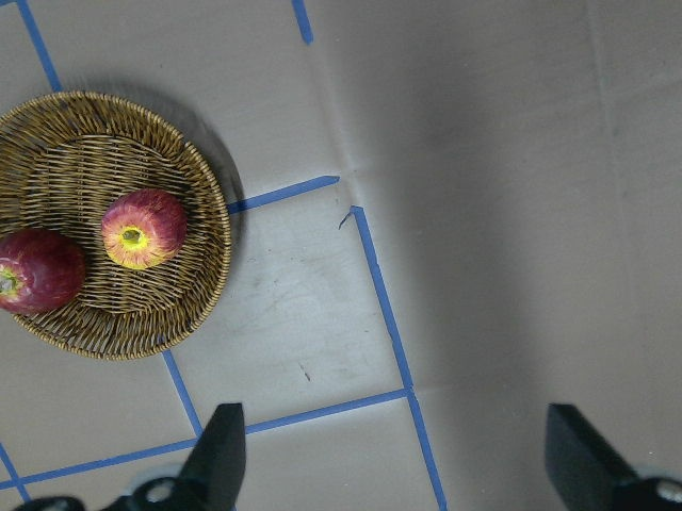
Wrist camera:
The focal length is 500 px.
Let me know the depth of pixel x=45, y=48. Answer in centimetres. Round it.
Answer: That's 44 cm.
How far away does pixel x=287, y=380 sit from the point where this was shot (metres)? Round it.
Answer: It's about 0.53 m away.
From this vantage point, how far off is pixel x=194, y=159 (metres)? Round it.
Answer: About 0.43 m from the camera.
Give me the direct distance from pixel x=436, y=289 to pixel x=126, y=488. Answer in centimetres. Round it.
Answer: The distance is about 43 cm.
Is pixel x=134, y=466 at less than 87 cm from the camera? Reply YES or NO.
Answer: YES
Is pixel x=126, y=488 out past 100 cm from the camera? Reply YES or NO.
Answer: NO
